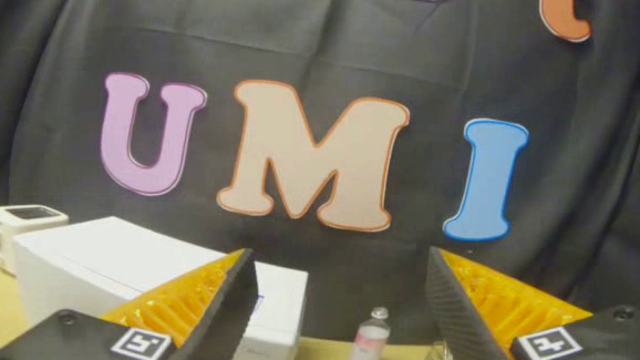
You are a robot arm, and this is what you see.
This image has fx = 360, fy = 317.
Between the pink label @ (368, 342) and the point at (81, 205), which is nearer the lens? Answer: pink label @ (368, 342)
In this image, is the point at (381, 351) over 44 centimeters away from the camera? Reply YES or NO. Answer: YES
